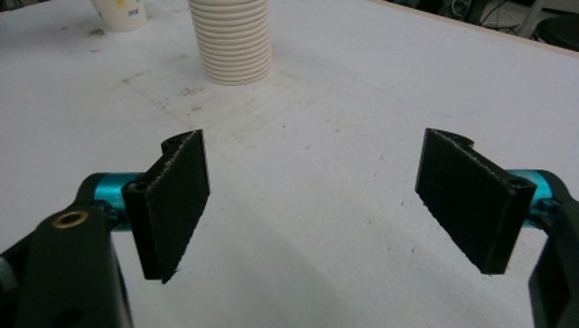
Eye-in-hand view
depth from camera for the point at <445, 105>
A rough figure will do.

Maybe 266 millimetres.

Please determine how far apart the point at <312, 135> and the point at <445, 105> are. A rough figure will do.

Just about 129 millimetres.

What's the spatial distance between the point at <523, 86> and the point at <239, 212>? A rough figure will do.

Approximately 298 millimetres.

Camera-to-point at <477, 133> range? A rough figure will do.

The depth is 241 millimetres.

Give me the depth of the point at <239, 212>. A rough figure will do.

It's roughly 190 millimetres from the lens.

Depth to the point at <43, 93>, please. A rough figure will do.

About 285 millimetres from the camera.

how far away is the point at <523, 86> from the camera in this shot
A rough figure will do.

288 millimetres or so.

